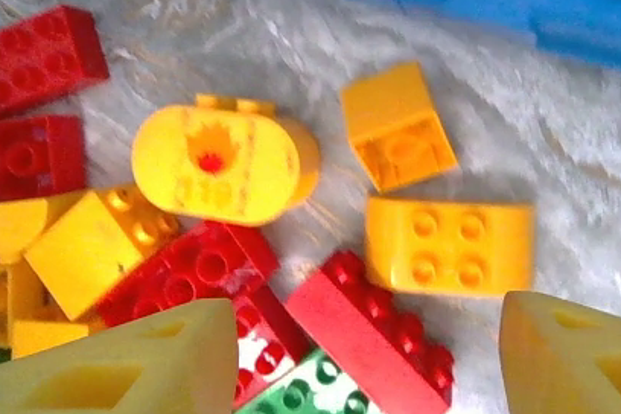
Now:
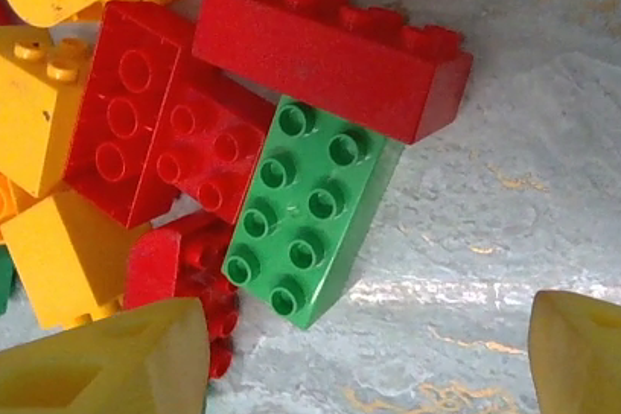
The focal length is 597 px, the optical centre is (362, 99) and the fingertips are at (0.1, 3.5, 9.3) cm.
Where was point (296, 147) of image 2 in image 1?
[318, 389]
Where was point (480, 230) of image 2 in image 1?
out of view
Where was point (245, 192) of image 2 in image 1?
[259, 392]
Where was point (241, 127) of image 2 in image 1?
[275, 343]
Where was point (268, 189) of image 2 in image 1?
[282, 405]
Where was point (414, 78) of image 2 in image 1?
[434, 409]
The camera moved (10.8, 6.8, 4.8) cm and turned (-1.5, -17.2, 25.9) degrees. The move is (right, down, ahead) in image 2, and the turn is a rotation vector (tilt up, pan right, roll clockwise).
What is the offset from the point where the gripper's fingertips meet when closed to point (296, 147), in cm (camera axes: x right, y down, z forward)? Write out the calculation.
In image 1: (318, 389)
Lens distortion: small
Without the rotation = (318, 389) rotated by (1.5, 17.2, -25.9) degrees = (629, 334)
Disparity in x = 629 - 296 = 333 px
Pixels from centre = 629 - 362 = 267 px
Depth = (focal length × move right - pixels from centre × move ahead) / disparity = (597 × 10.8 - 267 × 4.8) / 333 = (6447.6 - 1281.6) / 333 = 5166 / 333 = 15.5 cm
Right of the camera = (x - centre x) × depth / focal length = (296 - 362) × 15.5 / 597 = -1.7 cm
Down from the camera = (y - centre y) × depth / focal length = (147 - 99) × 15.5 / 597 = 1.2 cm
From the fingertips = (right, down, depth) - fingertips = (-1.7, 1.2, 15.5) - (0.1, 3.5, 9.3) = (-1.8, -2.3, 6.2) cm
Between the fingers? no
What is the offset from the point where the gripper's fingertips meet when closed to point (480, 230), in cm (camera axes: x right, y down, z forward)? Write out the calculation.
In image 1: out of view, so can't triangulate
Depth ≈ 15.9 cm
Right of the camera = (x - centre x) × depth / focal length = (480 - 362) × 15.9 / 597 = 3.1 cm
Down from the camera = (y - centre y) × depth / focal length = (230 - 99) × 15.9 / 597 = 3.5 cm
From the fingertips = (right, down, depth) - fingertips = (3.1, 3.5, 15.9) - (0.1, 3.5, 9.3) = (3.0, 0.0, 6.6) cm
Between the fingers? no
